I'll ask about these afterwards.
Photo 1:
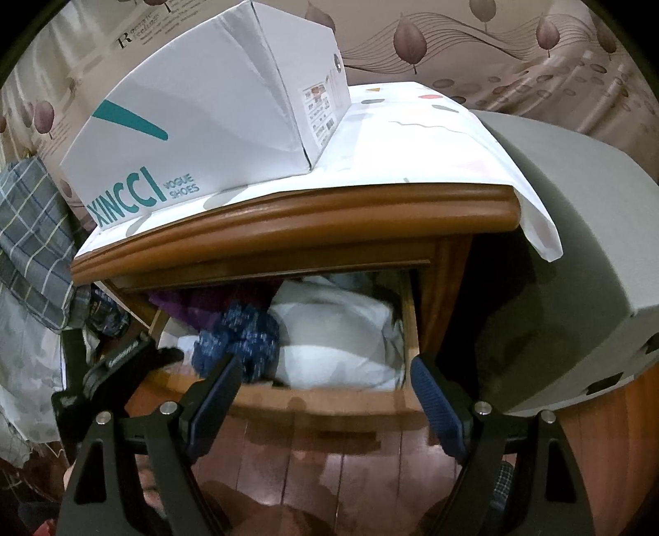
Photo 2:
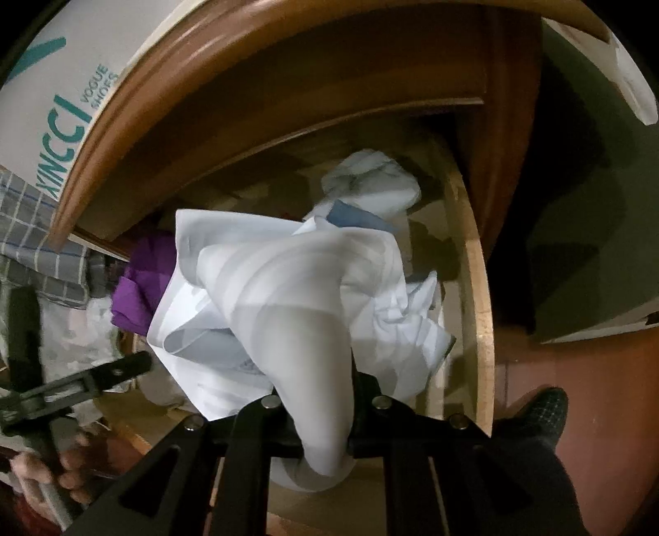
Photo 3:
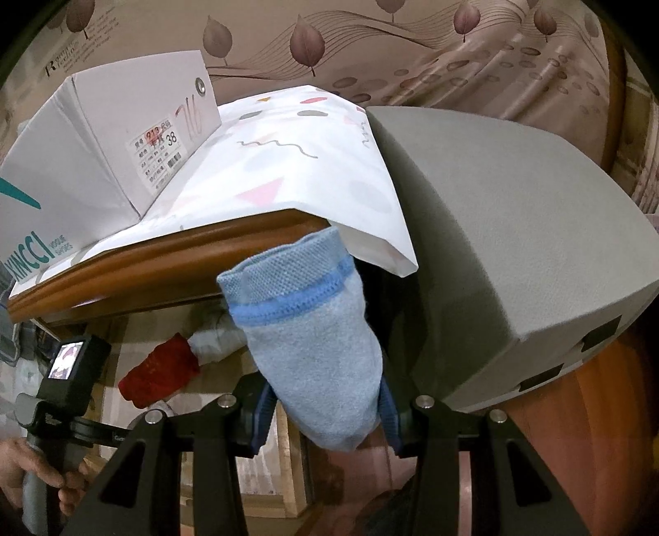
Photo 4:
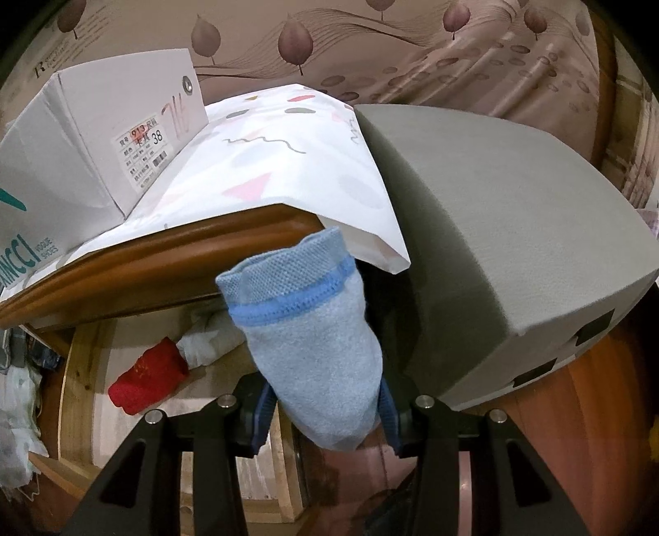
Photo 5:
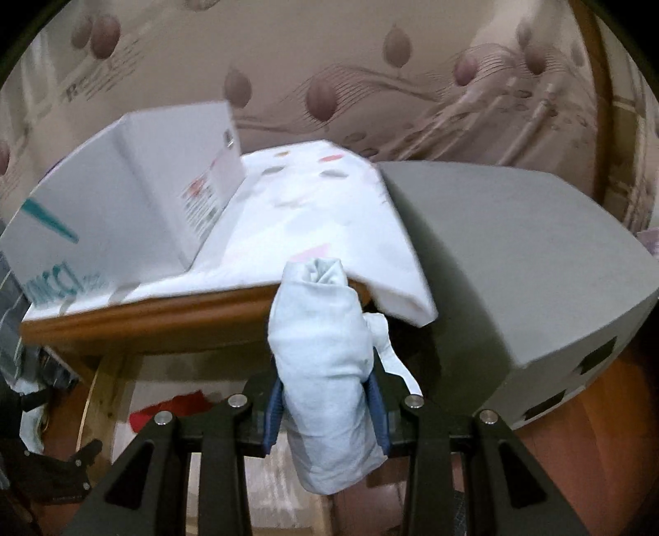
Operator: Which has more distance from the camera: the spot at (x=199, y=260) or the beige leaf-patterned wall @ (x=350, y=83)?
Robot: My answer is the beige leaf-patterned wall @ (x=350, y=83).
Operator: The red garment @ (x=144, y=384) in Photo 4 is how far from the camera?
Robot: Maybe 9.3 inches.
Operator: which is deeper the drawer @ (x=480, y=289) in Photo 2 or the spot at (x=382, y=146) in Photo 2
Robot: It's the spot at (x=382, y=146) in Photo 2.
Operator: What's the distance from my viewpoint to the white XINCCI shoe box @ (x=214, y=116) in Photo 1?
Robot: 4.3 inches, roughly.
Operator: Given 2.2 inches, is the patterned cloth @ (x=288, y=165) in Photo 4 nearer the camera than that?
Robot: no
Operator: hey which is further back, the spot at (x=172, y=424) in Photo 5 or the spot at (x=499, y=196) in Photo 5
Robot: That would be the spot at (x=499, y=196) in Photo 5.
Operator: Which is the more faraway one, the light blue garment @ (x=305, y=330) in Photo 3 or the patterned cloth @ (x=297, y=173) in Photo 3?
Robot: The patterned cloth is more distant.
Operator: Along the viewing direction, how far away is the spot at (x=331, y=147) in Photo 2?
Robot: Roughly 9.7 inches from the viewpoint.
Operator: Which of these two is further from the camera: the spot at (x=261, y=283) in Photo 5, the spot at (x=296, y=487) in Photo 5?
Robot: That would be the spot at (x=296, y=487) in Photo 5.
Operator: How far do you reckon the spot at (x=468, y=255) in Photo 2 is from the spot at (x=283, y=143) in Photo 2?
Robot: Roughly 4.8 inches in a straight line.
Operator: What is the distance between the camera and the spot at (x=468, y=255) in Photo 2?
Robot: It's roughly 5.1 inches from the lens.
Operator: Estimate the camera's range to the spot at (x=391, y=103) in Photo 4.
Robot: Close to 13.4 inches.
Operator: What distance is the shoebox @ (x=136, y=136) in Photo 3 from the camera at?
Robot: 4.5 inches or so.
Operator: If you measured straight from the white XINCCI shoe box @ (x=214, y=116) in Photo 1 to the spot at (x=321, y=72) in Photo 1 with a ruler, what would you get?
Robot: About 4.0 inches, straight-line.
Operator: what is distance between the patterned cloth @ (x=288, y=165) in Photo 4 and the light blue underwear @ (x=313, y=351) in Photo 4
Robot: roughly 3.8 inches
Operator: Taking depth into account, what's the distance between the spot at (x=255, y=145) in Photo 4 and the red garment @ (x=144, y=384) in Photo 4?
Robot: Roughly 11.4 inches.
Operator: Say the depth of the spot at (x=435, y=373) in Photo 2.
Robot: 7.0 inches.
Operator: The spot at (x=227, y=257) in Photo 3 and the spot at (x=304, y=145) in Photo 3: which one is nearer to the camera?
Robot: The spot at (x=227, y=257) in Photo 3 is nearer the lens.
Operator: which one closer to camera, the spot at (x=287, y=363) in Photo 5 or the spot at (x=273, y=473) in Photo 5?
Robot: The spot at (x=287, y=363) in Photo 5, I think.
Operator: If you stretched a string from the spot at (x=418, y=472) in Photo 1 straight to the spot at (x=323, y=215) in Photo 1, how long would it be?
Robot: They're about 19.8 inches apart.
